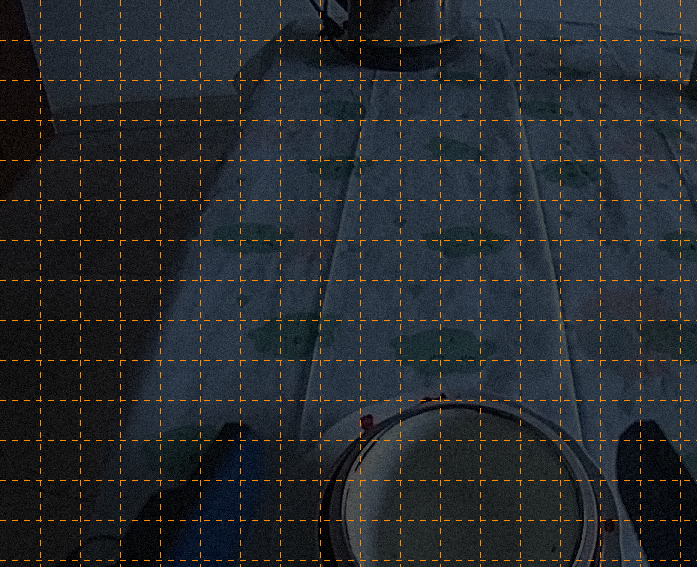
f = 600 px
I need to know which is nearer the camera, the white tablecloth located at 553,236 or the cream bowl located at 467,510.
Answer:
cream bowl
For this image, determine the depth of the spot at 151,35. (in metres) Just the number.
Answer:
2.1
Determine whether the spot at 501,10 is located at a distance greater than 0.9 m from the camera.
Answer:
Yep
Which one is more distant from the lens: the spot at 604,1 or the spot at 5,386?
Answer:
spot at 604,1
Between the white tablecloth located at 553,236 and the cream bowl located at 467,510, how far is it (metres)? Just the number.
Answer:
0.3
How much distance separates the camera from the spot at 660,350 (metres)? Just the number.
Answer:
0.4
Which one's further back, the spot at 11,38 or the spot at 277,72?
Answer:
spot at 11,38
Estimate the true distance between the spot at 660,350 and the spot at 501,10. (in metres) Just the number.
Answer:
1.8
